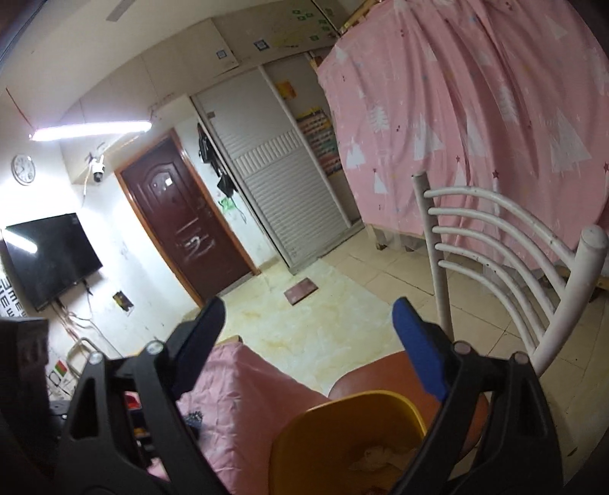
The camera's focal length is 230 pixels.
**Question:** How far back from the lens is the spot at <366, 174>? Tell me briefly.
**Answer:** The spot at <366, 174> sits about 1.52 m away.

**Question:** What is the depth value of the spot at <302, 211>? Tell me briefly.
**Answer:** It's roughly 2.23 m from the lens.

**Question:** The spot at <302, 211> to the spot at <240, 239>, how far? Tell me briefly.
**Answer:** Roughly 0.91 m.

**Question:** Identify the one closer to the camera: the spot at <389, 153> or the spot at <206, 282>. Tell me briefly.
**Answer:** Going with the spot at <389, 153>.

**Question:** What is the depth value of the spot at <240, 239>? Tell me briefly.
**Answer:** I'd estimate 2.69 m.

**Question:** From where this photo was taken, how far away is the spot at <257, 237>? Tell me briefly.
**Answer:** 2.74 m from the camera.

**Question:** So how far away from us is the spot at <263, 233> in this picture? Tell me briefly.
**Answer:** Roughly 2.20 m from the viewpoint.

